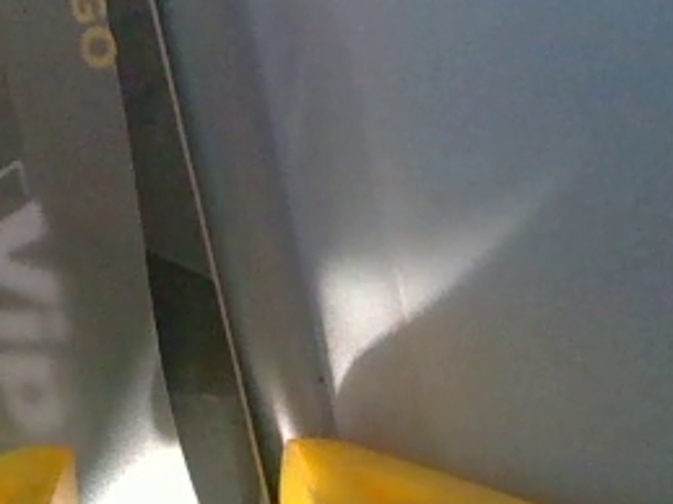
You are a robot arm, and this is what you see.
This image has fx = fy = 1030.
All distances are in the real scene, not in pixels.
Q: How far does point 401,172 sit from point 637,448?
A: 0.027 meters
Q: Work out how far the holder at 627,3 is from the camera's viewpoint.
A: 0.077 meters
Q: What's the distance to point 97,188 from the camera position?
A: 0.096 meters
